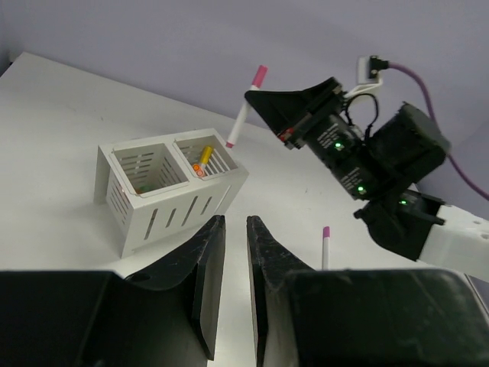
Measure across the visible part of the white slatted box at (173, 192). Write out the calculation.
Real size ≈ 15.3 cm
Edge pixels: (151, 138), (188, 228)
Size in the image = √((188 − 151)² + (228 − 138)²) = 97 px
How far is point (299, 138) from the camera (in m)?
0.36
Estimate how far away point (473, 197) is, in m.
0.86
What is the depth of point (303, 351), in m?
0.03
